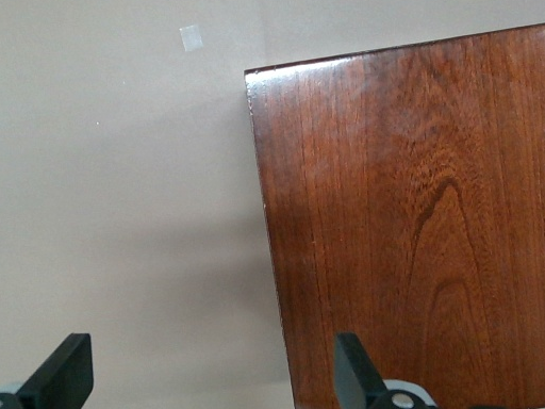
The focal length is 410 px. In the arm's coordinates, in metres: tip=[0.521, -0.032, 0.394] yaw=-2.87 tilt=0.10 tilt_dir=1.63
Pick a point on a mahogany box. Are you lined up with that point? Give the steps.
Mahogany box: at (418, 221)
Where the gripper would land: (239, 183)
Gap right in the picture ≈ 0.158 m
Gap up in the picture ≈ 0.001 m
Picture right, in the arm's axes = (cos(yaw), sin(yaw)) = (cos(-2.87), sin(-2.87)) = (-0.963, -0.268)
Picture up, in the arm's axes = (-sin(yaw), cos(yaw)) = (0.268, -0.963)
Move = gap right × picture right + gap up × picture up = 0.158 × (-0.963, -0.268) + 0.001 × (0.268, -0.963) = (-0.152, -0.043) m
Goal = tip + move = (0.521, -0.032) + (-0.152, -0.043) = (0.369, -0.075) m
Distance to move = √((-0.152)² + (-0.043)²) = 0.158 m
Lined up (within 0.02 m)? 0.158 ≥ 0.02, so no
